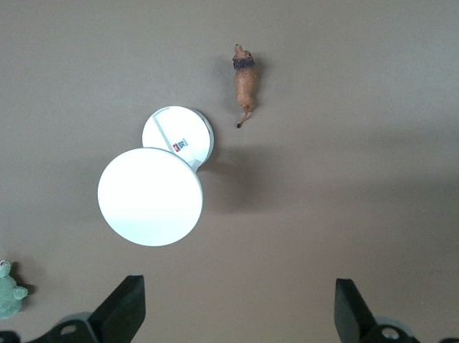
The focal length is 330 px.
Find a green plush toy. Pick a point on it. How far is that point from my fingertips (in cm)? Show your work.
Where the fingertips would meet: pixel (240, 297), depth ≈ 16.4 cm
Green plush toy: pixel (3, 290), depth ≈ 63.0 cm
Ahead = object depth - fingertip depth = 63.0 - 16.4 = 46.6 cm
Right of the fingertips ≈ -49.4 cm
Down from the fingertips ≈ 16.4 cm
Distance = sqrt(ahead^2 + right^2 + down^2) = sqrt(46.6^2 + (-49.4)^2 + 16.4^2) = 69.9 cm
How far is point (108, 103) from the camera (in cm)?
57.6
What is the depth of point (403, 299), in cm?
62.4
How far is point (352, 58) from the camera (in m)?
0.544
